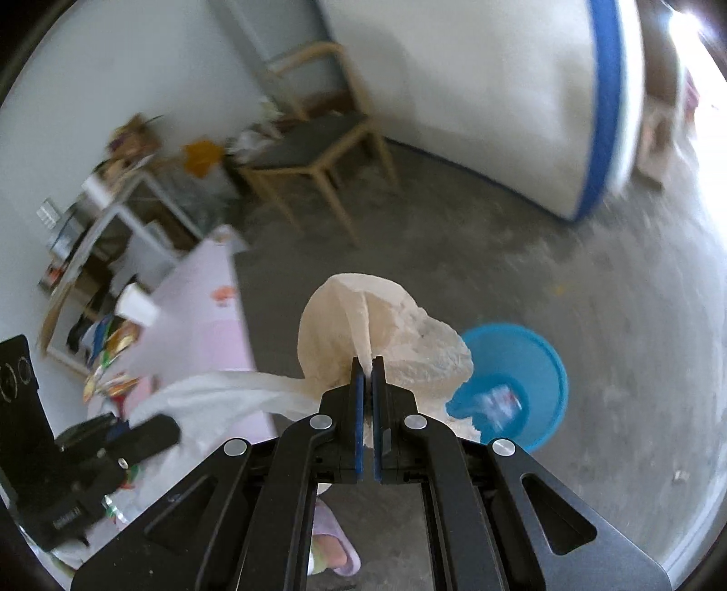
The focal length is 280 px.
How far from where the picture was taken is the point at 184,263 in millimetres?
525

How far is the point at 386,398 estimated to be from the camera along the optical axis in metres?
0.090

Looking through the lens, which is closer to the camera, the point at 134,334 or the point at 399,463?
the point at 399,463

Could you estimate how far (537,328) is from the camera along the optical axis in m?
0.639

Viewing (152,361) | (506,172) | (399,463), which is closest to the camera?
(399,463)

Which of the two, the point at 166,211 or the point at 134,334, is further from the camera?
the point at 166,211

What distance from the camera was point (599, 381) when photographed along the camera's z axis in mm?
500

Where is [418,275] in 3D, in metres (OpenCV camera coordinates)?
(0.143, -0.073, 0.862)

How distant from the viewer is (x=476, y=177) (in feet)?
3.382

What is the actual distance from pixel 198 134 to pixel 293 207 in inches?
48.91

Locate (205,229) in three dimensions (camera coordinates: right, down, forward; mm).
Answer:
(-1025, -426, 1468)

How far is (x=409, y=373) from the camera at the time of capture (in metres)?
0.134

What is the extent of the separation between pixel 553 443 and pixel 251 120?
8.275 ft

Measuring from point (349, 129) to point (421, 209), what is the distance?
1.351ft

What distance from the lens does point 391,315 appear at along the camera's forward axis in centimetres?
13.3

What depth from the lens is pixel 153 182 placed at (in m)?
1.103

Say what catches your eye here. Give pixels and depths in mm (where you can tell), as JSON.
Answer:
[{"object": "pink-clothed table", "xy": [205, 309], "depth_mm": 398}, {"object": "wooden chair", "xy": [314, 159], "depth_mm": 730}, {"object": "grey concrete floor", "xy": [591, 273], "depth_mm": 647}, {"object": "cluttered shelf", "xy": [100, 237]}, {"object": "white cup", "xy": [136, 309], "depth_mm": 411}, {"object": "white tissue", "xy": [218, 396]}]

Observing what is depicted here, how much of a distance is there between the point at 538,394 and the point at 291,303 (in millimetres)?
834
